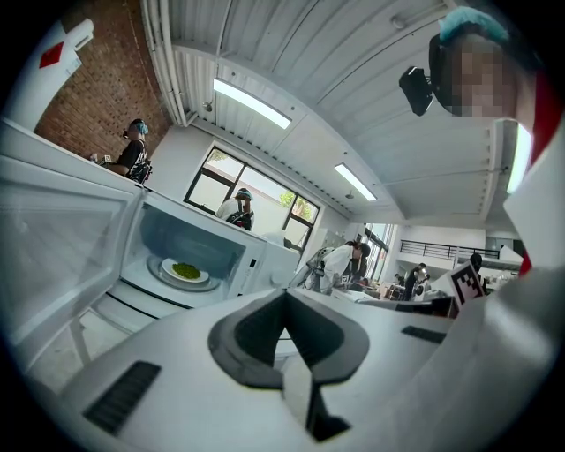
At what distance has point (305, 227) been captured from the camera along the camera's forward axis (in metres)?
3.736

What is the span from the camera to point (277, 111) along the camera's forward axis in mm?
1343

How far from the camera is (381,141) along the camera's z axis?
145.9 cm

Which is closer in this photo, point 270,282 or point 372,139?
point 270,282

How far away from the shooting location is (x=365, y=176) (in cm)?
226.6

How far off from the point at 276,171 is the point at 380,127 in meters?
2.318

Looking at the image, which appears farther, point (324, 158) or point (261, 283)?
point (324, 158)

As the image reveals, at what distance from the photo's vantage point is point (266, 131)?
221.3 cm

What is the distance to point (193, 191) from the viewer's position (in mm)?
2537

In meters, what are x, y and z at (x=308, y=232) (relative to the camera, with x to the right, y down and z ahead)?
(0.703, 0.254, 3.773)

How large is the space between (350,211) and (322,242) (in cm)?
171.8

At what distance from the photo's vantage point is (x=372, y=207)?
322.7 centimetres

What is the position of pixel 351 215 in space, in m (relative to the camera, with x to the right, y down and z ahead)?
(2.205, -0.260, 4.056)

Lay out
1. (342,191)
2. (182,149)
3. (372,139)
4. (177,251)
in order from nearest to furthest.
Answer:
(177,251)
(372,139)
(182,149)
(342,191)

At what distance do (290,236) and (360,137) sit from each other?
2711 mm

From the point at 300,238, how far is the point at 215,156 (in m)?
3.007

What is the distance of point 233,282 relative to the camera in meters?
0.308

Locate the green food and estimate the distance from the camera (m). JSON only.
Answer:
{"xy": [184, 270], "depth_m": 0.338}

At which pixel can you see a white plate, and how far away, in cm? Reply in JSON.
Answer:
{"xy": [203, 277], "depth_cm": 35.9}
